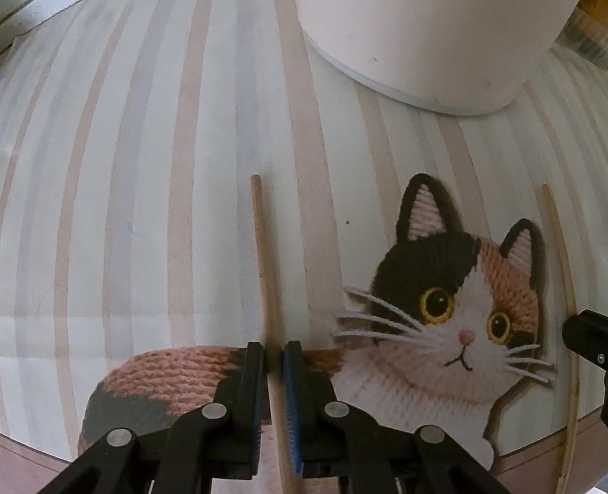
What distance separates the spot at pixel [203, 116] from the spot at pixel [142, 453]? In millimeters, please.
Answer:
about 186 millimeters
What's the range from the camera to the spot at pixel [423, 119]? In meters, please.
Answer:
about 0.185 meters
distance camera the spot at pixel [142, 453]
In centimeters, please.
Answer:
about 6.2 centimeters
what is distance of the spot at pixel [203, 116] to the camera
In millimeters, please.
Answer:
about 180 millimeters
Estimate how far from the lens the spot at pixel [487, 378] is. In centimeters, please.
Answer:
about 15.6 centimeters
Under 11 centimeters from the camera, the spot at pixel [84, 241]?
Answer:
no
